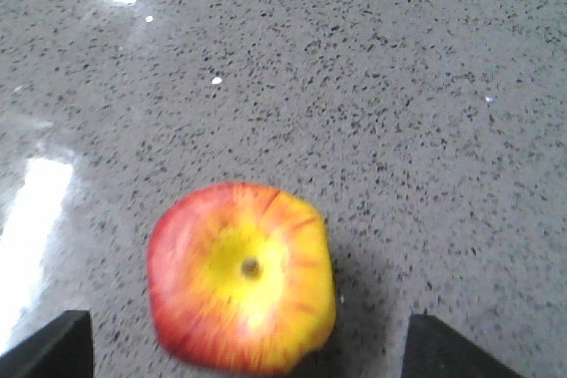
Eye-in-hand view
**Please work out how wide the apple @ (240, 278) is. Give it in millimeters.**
The span of the apple @ (240, 278) from edge to edge is 59 millimeters.

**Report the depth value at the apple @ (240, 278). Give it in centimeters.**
The camera sees the apple @ (240, 278) at a depth of 15.9 centimeters.

